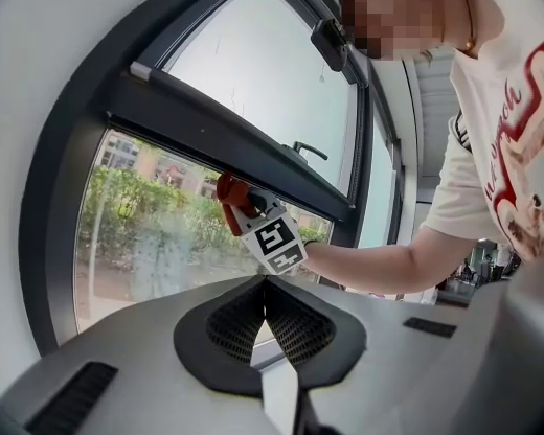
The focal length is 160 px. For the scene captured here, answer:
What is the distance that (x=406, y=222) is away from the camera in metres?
2.48

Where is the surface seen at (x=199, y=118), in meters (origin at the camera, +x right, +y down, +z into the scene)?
(-0.123, -0.166, 0.220)

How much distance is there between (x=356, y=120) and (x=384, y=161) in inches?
47.41

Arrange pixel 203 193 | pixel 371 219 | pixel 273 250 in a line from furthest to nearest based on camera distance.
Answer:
pixel 371 219 → pixel 203 193 → pixel 273 250

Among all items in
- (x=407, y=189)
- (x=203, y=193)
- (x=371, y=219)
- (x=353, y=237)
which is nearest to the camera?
(x=203, y=193)

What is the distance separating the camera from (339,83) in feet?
2.17

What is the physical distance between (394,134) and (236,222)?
2880 millimetres

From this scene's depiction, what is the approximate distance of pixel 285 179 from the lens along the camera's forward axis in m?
0.39

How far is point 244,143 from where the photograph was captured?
11.40 inches

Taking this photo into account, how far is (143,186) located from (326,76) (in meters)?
0.88

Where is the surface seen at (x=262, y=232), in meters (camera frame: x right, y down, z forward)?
(-0.017, 0.027, 0.276)

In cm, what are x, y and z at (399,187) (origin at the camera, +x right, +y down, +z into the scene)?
(192.9, -39.4, 202.0)

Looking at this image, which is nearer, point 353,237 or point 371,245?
point 353,237

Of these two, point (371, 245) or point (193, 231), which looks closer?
point (193, 231)

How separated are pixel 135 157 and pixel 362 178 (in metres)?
0.84

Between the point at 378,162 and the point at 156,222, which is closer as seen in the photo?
the point at 156,222

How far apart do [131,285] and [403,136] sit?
3.24 m

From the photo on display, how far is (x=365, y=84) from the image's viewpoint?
2.289 ft

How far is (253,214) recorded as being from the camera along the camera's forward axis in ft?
1.09

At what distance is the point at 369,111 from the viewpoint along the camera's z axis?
69.6 centimetres

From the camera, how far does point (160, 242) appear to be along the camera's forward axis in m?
0.32

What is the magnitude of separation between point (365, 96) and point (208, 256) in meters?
1.15

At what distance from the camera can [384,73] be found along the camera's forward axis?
41.49 inches
